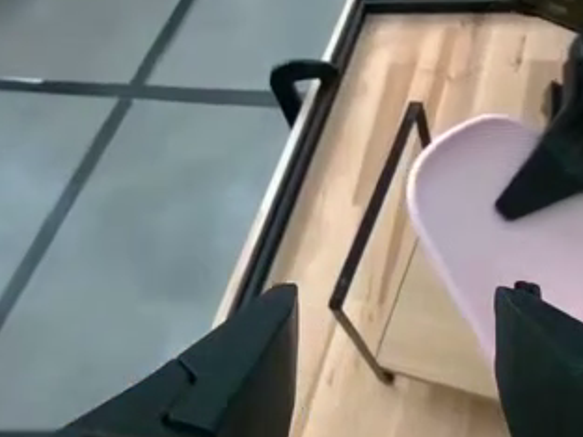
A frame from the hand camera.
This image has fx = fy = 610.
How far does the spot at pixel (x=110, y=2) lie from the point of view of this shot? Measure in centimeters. 287.0
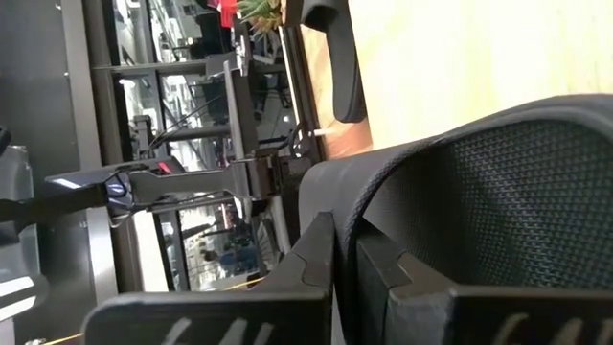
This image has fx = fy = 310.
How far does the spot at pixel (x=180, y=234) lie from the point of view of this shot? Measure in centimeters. 351.7
